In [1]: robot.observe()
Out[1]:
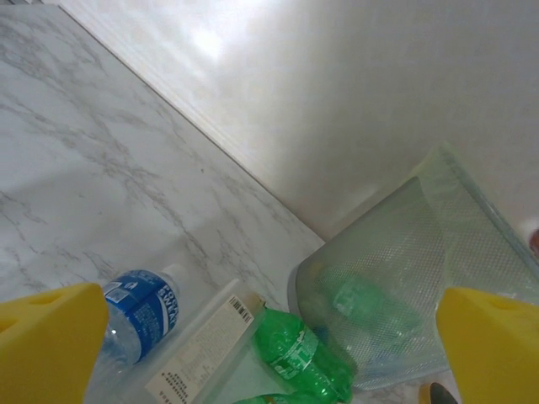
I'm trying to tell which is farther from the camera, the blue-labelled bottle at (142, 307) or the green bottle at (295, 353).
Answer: The green bottle
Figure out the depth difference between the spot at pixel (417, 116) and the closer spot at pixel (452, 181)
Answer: 17.9 centimetres
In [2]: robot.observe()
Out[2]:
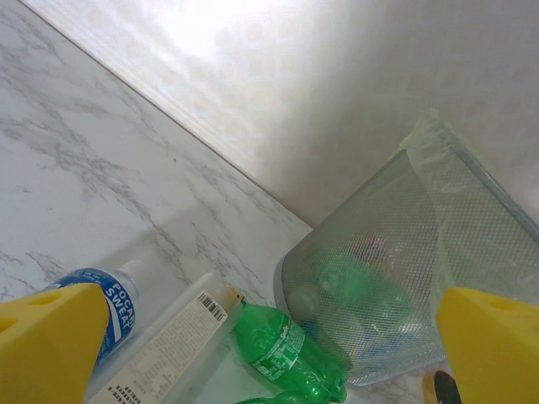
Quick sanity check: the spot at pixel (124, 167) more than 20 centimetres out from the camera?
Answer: Yes
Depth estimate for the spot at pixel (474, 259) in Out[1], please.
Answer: 31.5 centimetres
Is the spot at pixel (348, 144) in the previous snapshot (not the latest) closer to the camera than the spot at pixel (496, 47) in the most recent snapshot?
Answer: No
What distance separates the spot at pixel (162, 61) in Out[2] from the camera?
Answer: 50.4 centimetres
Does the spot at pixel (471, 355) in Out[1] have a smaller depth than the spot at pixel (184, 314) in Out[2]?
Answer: Yes
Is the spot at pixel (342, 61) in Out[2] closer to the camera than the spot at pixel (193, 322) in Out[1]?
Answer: No
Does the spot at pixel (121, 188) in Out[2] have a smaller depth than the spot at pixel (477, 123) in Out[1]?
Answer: Yes
